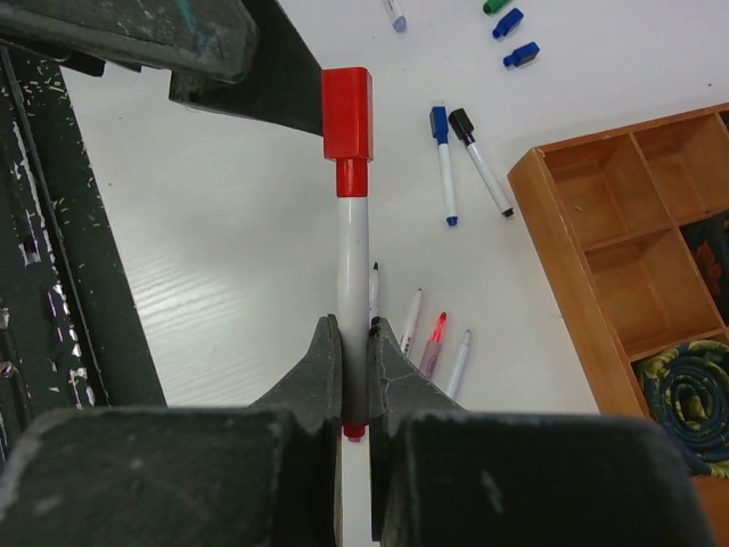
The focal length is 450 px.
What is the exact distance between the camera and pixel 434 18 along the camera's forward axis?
1.387ft

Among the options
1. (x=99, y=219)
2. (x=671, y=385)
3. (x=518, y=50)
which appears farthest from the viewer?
(x=518, y=50)

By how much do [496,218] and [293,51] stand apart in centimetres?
25.3

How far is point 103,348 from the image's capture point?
32.4 centimetres

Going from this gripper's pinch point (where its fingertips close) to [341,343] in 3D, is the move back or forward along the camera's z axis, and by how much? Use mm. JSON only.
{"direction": "back", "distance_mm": 29}

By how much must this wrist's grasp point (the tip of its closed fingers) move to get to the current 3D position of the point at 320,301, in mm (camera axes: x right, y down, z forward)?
(-32, 4, 195)

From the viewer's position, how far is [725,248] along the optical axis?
31.2cm

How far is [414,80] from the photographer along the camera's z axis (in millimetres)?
403

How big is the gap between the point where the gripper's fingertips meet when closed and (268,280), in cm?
20.8

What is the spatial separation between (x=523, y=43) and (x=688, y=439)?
366 mm

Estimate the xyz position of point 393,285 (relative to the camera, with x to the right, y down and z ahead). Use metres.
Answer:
(0.023, 0.008, 0.353)

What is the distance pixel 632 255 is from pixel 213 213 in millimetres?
351

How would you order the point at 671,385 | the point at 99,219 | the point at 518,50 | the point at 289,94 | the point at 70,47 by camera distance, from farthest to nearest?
the point at 518,50 → the point at 99,219 → the point at 671,385 → the point at 289,94 → the point at 70,47

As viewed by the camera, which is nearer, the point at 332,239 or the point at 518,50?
the point at 332,239

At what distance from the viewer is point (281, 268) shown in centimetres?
34.8

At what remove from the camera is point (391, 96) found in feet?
1.300

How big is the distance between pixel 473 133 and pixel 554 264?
136mm

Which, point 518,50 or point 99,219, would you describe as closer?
point 99,219

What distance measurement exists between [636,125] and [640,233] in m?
0.093

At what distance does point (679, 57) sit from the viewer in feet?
1.447

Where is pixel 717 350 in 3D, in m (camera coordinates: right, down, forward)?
(0.248, 0.053, 0.310)

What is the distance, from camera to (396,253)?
1.181ft

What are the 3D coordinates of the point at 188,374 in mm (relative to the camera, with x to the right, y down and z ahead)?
(-128, 72, 322)

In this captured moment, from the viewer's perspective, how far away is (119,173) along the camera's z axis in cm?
35.4

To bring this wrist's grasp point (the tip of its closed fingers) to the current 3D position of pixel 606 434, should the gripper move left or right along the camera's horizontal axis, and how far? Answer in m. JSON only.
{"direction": "right", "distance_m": 0.020}

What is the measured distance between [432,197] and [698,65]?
1.047 ft

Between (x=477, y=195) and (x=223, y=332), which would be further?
(x=477, y=195)
